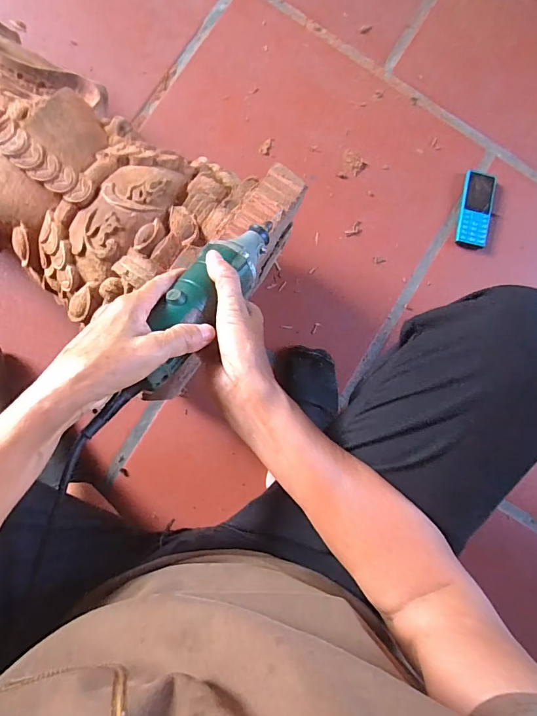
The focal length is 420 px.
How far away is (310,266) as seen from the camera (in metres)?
0.67

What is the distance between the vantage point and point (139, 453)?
0.62 meters

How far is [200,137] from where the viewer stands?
0.67 m

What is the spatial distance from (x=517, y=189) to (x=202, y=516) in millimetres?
744

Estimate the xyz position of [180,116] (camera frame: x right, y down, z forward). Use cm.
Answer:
(-14.1, -38.8, 66.7)

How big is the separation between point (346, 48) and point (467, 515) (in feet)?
2.48

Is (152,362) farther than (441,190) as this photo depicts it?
No

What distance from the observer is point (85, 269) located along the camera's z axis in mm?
452

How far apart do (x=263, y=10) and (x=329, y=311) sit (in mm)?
516

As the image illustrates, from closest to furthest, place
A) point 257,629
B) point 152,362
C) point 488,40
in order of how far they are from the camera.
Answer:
point 257,629
point 152,362
point 488,40

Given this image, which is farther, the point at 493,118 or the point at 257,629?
the point at 493,118

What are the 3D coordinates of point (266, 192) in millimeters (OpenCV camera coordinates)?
(-2, -178, 447)

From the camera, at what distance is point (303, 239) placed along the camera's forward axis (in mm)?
677

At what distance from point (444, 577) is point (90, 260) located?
1.442 feet

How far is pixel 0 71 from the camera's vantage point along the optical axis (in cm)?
49.4

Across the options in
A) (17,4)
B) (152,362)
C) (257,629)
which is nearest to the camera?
(257,629)

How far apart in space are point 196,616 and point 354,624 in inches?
4.21

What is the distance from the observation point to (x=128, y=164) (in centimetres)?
46.5

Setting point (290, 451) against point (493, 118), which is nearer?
point (290, 451)

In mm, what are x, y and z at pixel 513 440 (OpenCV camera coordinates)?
(178, 60, 302)

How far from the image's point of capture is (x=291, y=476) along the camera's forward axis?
1.089 feet

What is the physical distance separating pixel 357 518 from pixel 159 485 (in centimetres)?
39.7

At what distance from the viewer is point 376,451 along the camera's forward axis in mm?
336
